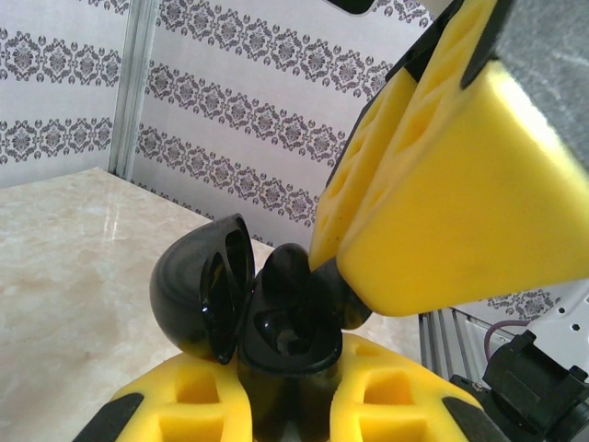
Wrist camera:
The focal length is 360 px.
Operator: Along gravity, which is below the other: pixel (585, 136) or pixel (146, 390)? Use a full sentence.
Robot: Of pixel (585, 136) and pixel (146, 390), pixel (146, 390) is lower.
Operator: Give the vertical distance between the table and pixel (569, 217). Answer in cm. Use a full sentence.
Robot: Pixel (569, 217) is 31.1 centimeters above the table.
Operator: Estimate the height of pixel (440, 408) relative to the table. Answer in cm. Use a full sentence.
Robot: Relative to the table, the height of pixel (440, 408) is 27.5 centimeters.
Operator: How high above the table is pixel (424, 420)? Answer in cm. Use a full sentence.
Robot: Measured up from the table, pixel (424, 420) is at 27.5 centimeters.
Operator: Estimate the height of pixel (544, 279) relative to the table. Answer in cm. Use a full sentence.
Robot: Measured up from the table, pixel (544, 279) is at 30.1 centimeters.
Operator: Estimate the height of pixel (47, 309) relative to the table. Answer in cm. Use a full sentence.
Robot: Measured up from the table, pixel (47, 309) is at 0.0 centimeters.
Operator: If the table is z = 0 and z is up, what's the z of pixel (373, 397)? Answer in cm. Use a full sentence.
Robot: Relative to the table, the height of pixel (373, 397) is 26.5 centimeters.
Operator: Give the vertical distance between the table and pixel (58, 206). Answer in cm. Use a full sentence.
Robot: Pixel (58, 206) is 0.0 centimeters above the table.
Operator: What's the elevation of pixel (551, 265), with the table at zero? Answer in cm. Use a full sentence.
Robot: Measured up from the table, pixel (551, 265) is at 30.4 centimeters.
